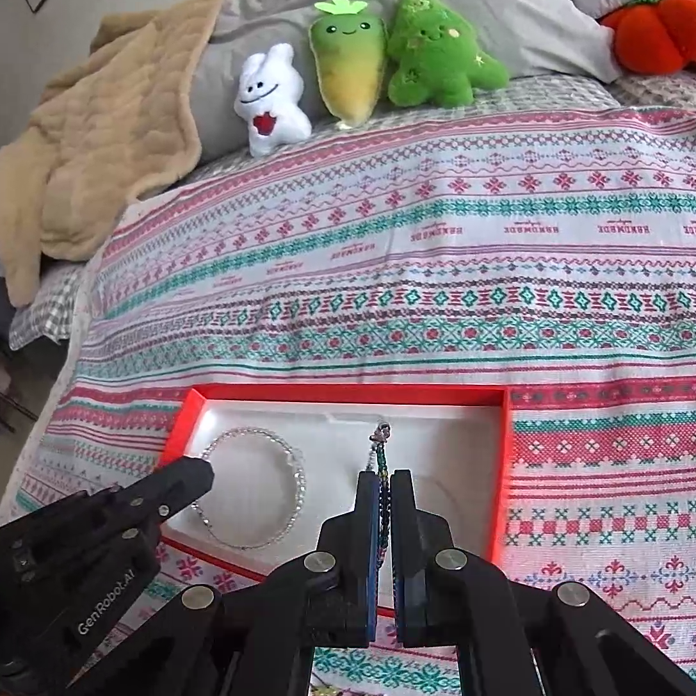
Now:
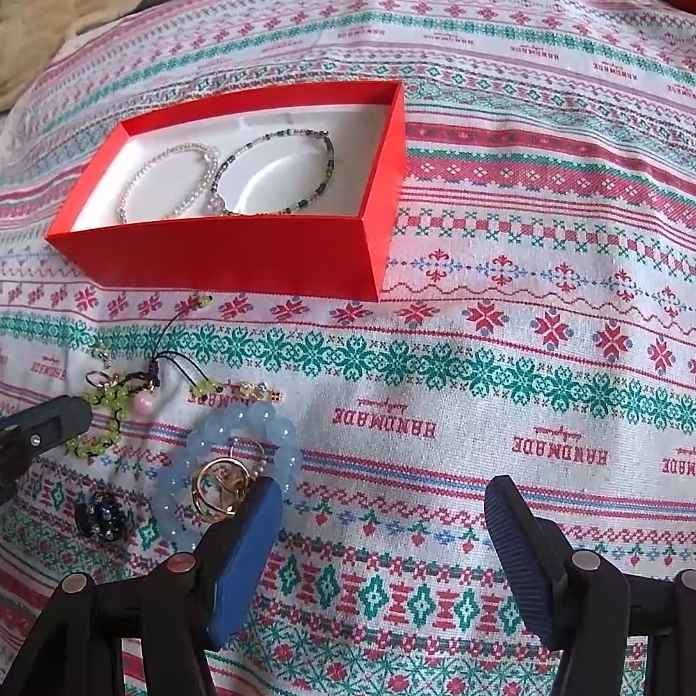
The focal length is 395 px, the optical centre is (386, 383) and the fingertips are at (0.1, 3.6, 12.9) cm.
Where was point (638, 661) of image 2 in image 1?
out of view
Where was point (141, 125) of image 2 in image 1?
[218, 392]
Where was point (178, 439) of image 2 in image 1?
out of view
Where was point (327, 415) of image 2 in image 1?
out of view
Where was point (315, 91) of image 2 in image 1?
[410, 392]
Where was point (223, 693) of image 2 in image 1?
out of view
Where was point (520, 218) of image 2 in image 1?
[635, 509]
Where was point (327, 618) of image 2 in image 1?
out of view
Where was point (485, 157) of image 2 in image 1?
[596, 423]
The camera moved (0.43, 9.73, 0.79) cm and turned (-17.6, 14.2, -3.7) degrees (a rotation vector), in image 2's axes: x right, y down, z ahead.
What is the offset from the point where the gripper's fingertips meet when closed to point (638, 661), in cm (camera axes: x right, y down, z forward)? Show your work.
Match in image 1: out of view, so can't triangulate
Depth ≈ 11.2 cm
Right of the camera ≈ 11.0 cm
Down from the camera ≈ 12.1 cm
From the fingertips = (right, down, depth) - fingertips = (11.0, 12.1, 11.2) - (0.1, 3.6, 12.9) = (10.9, 8.5, -1.7) cm
Between the fingers? no
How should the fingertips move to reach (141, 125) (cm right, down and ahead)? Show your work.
Match in image 1: (218, 392)
Lens distortion: too large to triangulate
Depth ≈ 17.1 cm
Right of the camera ≈ -15.3 cm
Down from the camera ≈ -16.2 cm
From the fingertips = (right, down, depth) - fingertips = (-15.3, -16.2, 17.1) - (0.1, 3.6, 12.9) = (-15.4, -19.8, 4.2) cm
Between the fingers? no
